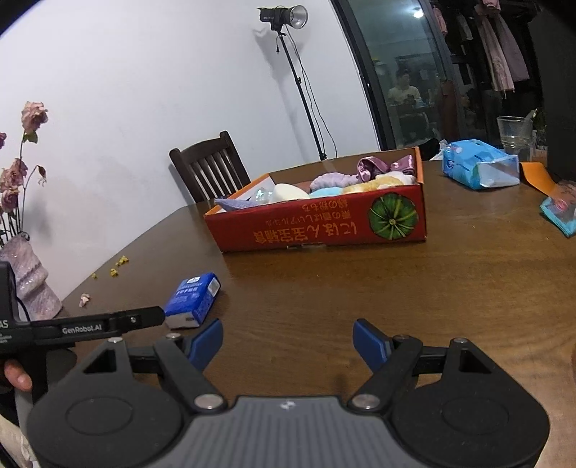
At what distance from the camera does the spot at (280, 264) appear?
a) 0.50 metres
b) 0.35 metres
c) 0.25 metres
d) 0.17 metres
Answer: b) 0.35 metres
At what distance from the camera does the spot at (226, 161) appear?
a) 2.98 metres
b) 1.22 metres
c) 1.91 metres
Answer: b) 1.22 metres
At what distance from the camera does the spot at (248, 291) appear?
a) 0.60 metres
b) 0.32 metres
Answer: b) 0.32 metres
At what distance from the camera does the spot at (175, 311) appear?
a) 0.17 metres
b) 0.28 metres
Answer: b) 0.28 metres
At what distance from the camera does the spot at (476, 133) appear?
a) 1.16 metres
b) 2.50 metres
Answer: b) 2.50 metres
